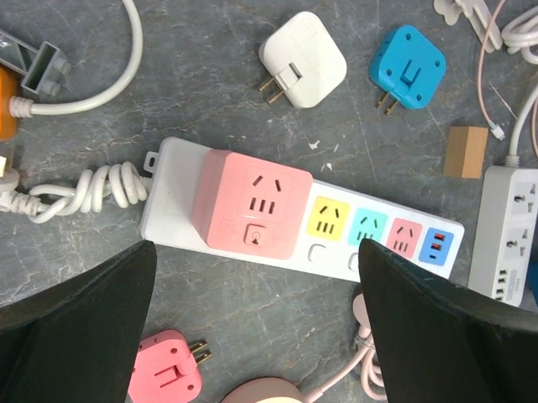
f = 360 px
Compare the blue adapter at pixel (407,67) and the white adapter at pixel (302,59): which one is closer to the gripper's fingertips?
white adapter

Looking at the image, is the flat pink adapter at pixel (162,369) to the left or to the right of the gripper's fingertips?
left

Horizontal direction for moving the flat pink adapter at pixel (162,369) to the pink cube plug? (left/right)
right

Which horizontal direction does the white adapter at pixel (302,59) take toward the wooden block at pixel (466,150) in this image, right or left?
right

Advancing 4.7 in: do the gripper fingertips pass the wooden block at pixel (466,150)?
no

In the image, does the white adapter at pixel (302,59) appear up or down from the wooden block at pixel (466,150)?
up

